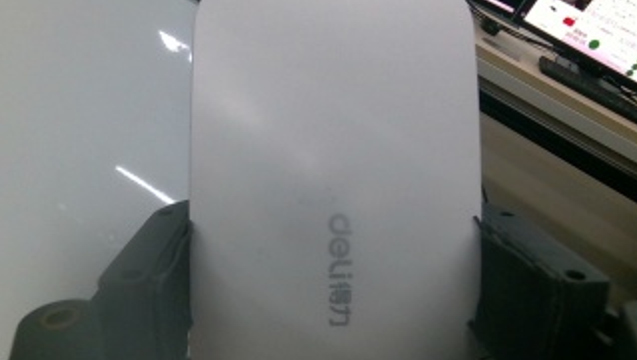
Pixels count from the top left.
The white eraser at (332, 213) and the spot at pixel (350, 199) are 0.5 cm apart.
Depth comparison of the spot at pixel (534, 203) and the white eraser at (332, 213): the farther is the spot at pixel (534, 203).
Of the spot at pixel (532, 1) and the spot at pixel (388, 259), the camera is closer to the spot at pixel (388, 259).
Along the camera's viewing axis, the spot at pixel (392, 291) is 8.6 cm out.
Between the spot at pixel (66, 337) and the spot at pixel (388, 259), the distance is 5.7 cm.
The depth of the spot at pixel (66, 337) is 5.6 cm.
